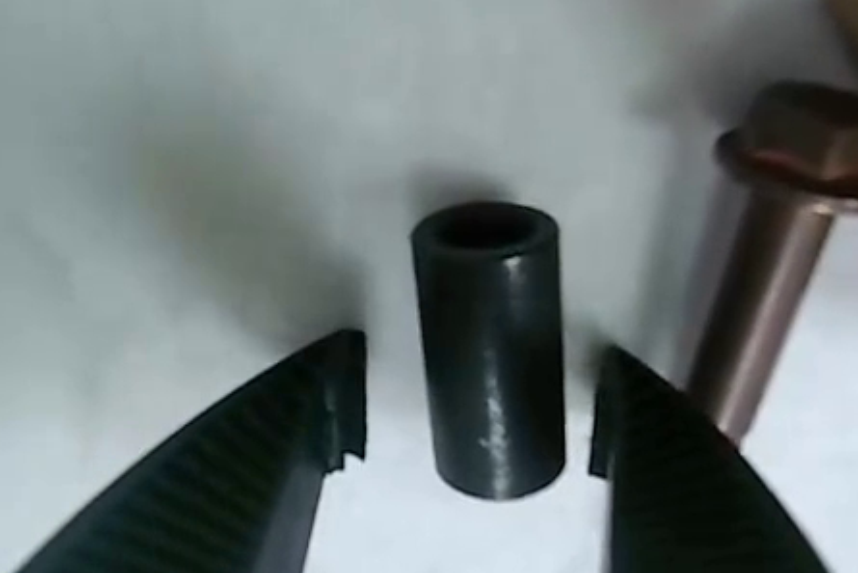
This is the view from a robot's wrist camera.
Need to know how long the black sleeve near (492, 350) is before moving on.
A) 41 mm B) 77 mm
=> A
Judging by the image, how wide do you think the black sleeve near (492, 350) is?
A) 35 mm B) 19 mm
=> B
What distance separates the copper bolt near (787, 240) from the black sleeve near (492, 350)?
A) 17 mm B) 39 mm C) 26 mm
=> B
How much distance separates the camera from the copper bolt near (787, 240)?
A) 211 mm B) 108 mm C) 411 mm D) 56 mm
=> B
